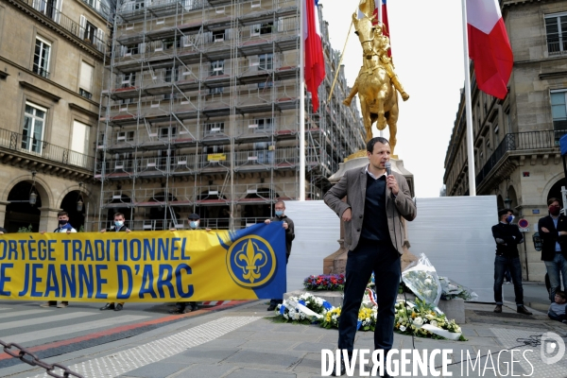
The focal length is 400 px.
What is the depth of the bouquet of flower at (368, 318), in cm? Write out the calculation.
Opposite edges: (365, 306), (365, 331)
True span ≈ 28.8 cm
Apparent span = 331 − 306 = 25 px
Distance from the camera = focal length × true span / apparent span = 400 × 28.8 / 25 = 460.8 cm
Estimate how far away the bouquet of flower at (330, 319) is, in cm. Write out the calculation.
Opposite edges: (333, 307), (333, 328)
True span ≈ 25.7 cm
Apparent span = 328 − 307 = 21 px
Distance from the camera = focal length × true span / apparent span = 400 × 25.7 / 21 = 489.5 cm
